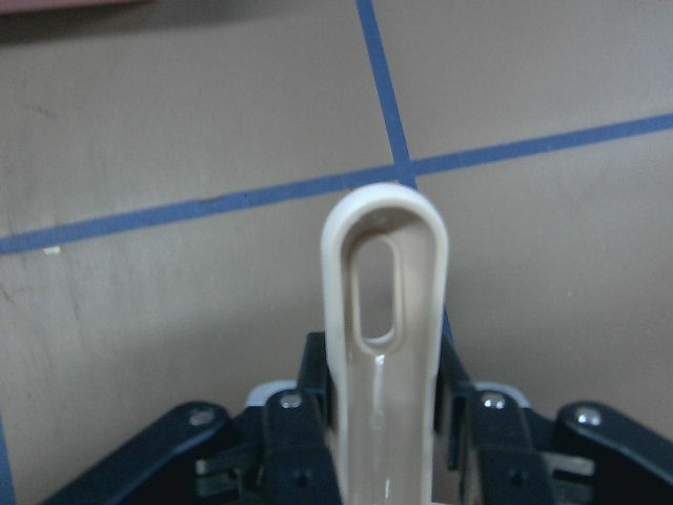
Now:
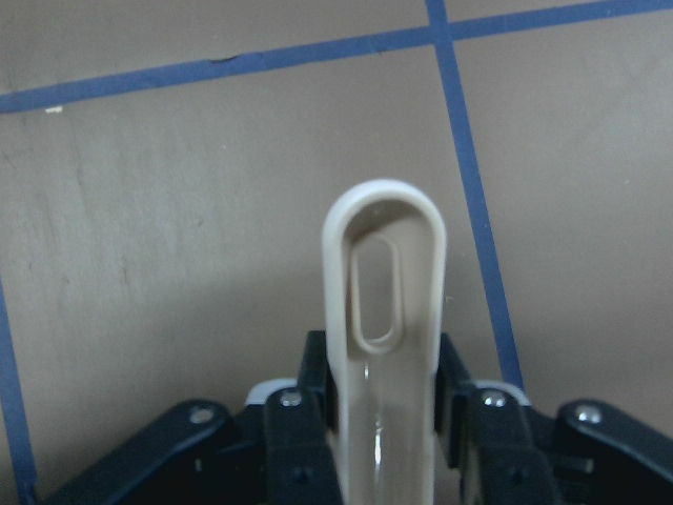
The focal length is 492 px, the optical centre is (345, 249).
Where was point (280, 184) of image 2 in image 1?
hidden
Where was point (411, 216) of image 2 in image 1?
moved
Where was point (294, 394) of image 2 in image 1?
on the gripper
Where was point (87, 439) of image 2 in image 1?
out of view
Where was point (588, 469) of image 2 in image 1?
on the gripper
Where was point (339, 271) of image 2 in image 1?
moved
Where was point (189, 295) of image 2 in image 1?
hidden
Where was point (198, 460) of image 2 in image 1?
on the gripper
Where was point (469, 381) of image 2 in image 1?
on the gripper
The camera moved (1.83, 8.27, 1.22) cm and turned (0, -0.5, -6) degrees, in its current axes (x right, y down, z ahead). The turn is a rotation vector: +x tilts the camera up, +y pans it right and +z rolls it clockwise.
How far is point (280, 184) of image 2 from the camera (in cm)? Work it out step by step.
Match in image 1: hidden, so can't triangulate
Estimated depth ≈ 24.6 cm
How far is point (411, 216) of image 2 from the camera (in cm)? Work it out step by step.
Match in image 1: it moved, so can't triangulate
Estimated depth ≈ 14.0 cm
